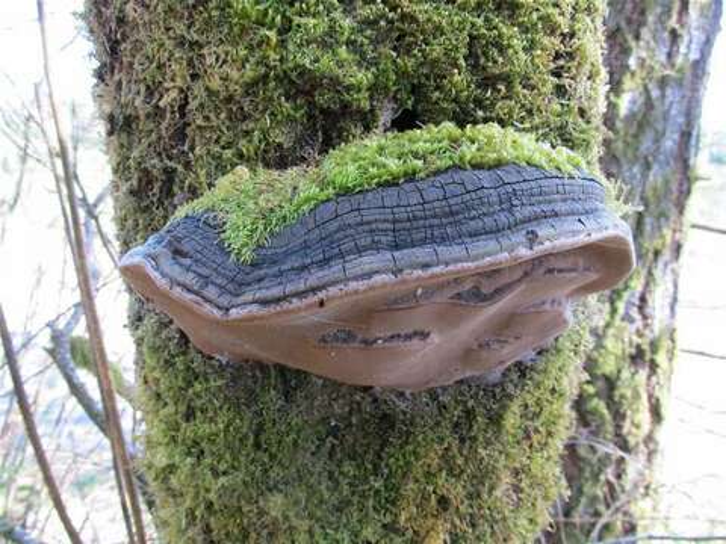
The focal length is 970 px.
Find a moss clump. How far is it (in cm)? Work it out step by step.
Pixel: (365, 171)
Edges: (177, 213), (573, 153)
Span in pixels = sqrt((573 - 177)^2 + (213 - 153)^2) = 401 px
Physical span ≈ 21.5 cm
Distance = focal length * physical span / span in pixels = 970 * 21.5 / 401 = 52.0 cm
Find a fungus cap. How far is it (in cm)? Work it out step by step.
Pixel: (398, 278)
Edges: (139, 292), (629, 251)
Span in pixels = sqrt((629 - 139)^2 + (292 - 251)^2) = 492 px
Physical span ≈ 25.4 cm
Distance = focal length * physical span / span in pixels = 970 * 25.4 / 492 = 50.1 cm
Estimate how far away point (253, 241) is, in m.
0.50
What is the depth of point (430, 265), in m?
0.47
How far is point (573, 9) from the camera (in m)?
0.64
